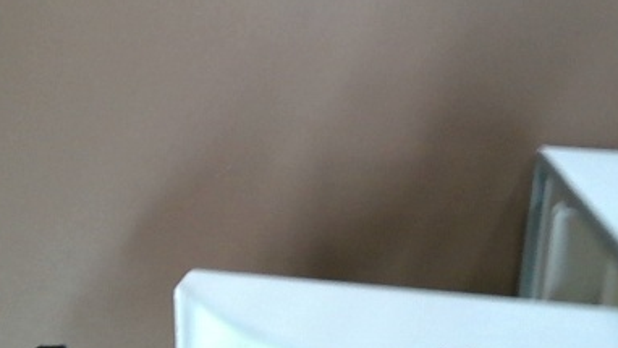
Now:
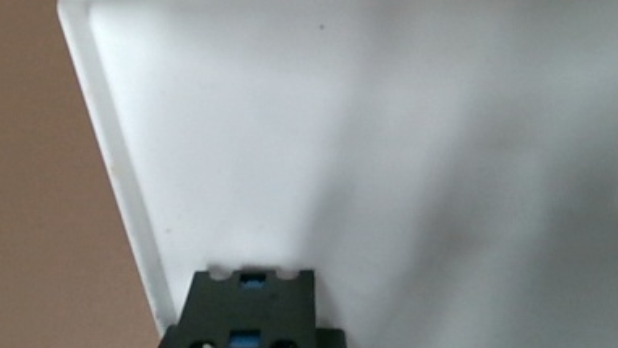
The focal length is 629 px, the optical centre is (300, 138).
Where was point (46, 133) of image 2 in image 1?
[77, 229]
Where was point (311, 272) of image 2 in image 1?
out of view
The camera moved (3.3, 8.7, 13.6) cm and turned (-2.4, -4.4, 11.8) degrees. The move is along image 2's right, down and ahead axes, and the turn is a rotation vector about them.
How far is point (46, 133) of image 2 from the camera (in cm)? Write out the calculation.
Match in image 1: (77, 229)
Lens distortion: small
Without the rotation = (77, 229) rotated by (2.4, 4.4, -11.8) degrees = (151, 238)
Disparity in x = 151 - 46 = 105 px
Pixels from centre = 151 - 300 = -149 px
Depth = (focal length * move right - pixels from centre * move ahead) / disparity = (629 * 3.3 - (-149) * 13.6) / 105 = (2075.7 - (-2026.4)) / 105 = 4102.1 / 105 = 39.1 cm
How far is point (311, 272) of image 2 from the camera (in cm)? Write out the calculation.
Match in image 1: out of view, so can't triangulate
Estimated depth ~ 15.6 cm
